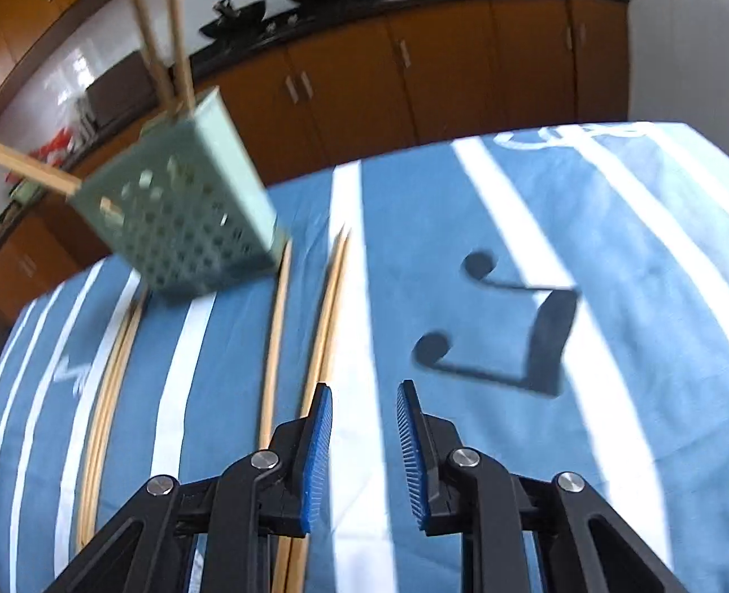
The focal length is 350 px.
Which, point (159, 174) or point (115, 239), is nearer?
point (159, 174)

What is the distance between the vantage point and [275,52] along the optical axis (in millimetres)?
1006

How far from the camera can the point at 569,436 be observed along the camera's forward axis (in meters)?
0.138

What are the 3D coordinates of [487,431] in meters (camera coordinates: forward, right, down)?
(0.154, 0.060, 0.065)

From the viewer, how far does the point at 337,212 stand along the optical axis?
12.06 inches

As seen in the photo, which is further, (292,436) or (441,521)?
(292,436)

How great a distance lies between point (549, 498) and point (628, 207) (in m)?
0.267

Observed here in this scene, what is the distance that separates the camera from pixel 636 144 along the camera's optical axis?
277 millimetres

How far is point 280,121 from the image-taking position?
3.991ft

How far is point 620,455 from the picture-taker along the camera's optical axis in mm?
121

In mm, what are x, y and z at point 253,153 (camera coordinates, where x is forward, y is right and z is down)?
(1296, -452, -587)

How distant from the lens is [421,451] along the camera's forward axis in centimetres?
8.1

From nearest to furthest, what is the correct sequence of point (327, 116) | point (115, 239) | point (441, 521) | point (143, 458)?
point (441, 521)
point (143, 458)
point (115, 239)
point (327, 116)

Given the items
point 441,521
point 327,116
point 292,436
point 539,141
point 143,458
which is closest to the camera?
point 441,521

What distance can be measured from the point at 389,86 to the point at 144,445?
135.4 cm

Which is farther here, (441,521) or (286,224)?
(286,224)

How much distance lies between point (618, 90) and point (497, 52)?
706mm

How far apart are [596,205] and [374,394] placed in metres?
0.229

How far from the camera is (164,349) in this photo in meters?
0.254

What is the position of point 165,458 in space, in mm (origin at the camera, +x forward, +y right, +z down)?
(187, -133, 107)

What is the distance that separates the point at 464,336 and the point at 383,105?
1288 millimetres

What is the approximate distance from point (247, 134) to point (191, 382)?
50.27 inches

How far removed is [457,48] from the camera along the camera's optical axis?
1055 mm
